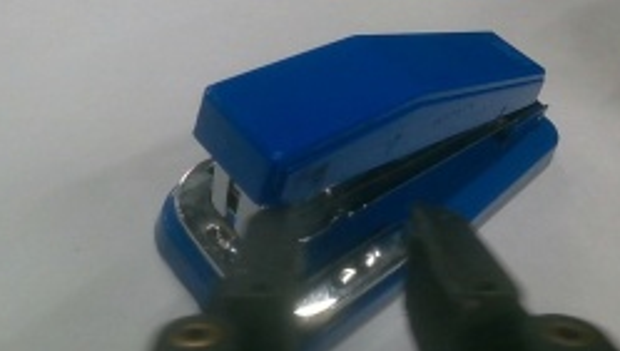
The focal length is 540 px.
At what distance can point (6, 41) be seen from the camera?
7.11 inches

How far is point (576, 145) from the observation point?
20.4 centimetres

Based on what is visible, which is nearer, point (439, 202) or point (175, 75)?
point (439, 202)

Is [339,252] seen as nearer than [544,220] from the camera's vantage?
Yes

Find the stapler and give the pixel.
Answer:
(369,105)

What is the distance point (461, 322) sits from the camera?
7.1cm

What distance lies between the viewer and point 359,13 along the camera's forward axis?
233mm

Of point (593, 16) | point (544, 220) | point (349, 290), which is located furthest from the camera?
point (593, 16)

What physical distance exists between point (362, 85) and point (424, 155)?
5.3cm

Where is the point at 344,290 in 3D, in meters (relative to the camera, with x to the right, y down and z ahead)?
(0.008, 0.027, 0.126)

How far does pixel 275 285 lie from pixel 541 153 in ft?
0.450

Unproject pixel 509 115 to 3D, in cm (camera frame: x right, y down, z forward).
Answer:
(6.3, -1.9, 17.5)

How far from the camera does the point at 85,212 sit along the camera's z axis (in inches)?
5.65

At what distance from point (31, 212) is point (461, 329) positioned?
117 millimetres

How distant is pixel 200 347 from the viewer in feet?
0.215

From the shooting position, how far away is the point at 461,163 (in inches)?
6.40

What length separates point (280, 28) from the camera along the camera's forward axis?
21.5 cm
